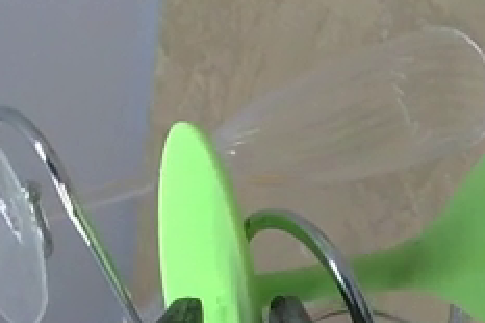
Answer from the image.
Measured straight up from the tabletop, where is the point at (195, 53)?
Its height is 0 mm.
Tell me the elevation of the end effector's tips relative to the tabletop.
I'd estimate 352 mm.
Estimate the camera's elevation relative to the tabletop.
The camera is at 444 mm.
